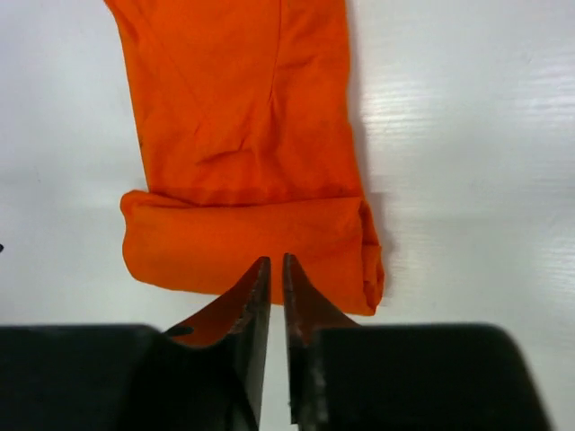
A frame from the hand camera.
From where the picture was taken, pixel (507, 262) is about 0.202 m away.
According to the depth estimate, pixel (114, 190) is 0.340 m from the camera.
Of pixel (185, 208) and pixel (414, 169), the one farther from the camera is pixel (185, 208).
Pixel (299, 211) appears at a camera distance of 0.235 m.
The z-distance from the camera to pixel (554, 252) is 0.190 m.
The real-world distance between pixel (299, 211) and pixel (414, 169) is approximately 0.076 m.
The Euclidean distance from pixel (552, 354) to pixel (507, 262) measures 0.059 m.
